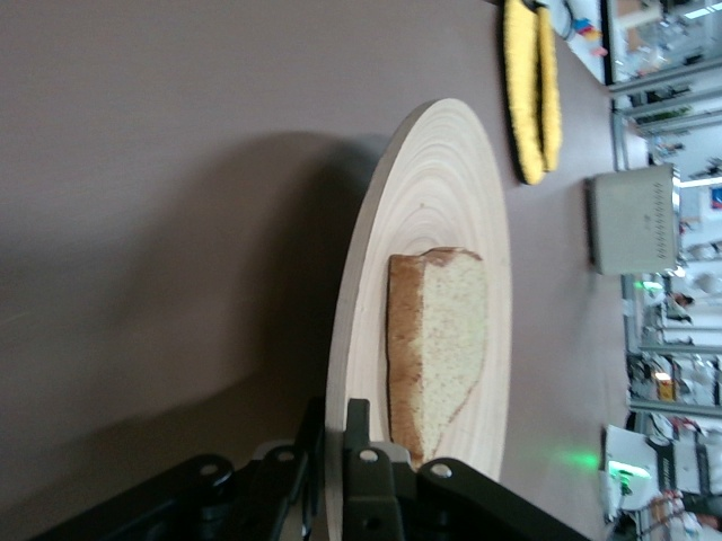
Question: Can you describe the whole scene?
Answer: A piece of bread rests on a round, pale wooden plate on a brownish-grey table, with black gripper fingers at the plate's edge. A yellow object with two long strips and a light grey box are also on the table. The photo is turned sideways, and a busy, brightly lit room is visible in the background.

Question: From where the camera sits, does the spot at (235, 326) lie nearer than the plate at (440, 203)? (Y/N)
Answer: Y

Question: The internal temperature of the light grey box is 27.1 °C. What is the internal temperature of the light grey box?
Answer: The internal temperature of the light grey box is 27.1 °C.

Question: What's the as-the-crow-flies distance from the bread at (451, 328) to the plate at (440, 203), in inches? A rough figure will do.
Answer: ~3 in

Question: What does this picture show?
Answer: It shows a black gripper at the edge of a round wooden plate that holds a piece of bread on a table.

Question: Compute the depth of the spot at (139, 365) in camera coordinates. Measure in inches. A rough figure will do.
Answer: ~6 in

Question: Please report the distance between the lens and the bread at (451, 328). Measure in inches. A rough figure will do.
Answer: ~10 in

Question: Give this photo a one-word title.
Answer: Bread

